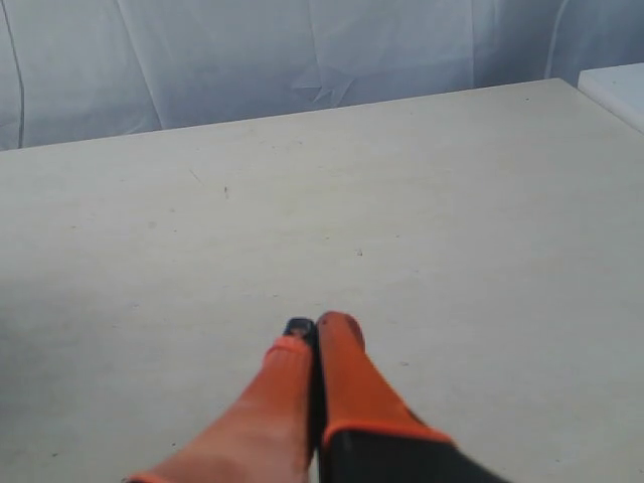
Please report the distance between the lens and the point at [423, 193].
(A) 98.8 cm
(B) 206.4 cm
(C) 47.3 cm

C

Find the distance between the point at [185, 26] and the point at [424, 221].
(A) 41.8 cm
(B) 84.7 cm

A

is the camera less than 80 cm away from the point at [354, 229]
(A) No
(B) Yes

B

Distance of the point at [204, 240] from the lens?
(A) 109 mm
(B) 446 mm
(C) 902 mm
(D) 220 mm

B

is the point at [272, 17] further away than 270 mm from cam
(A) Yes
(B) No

A

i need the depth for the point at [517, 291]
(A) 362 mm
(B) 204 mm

A

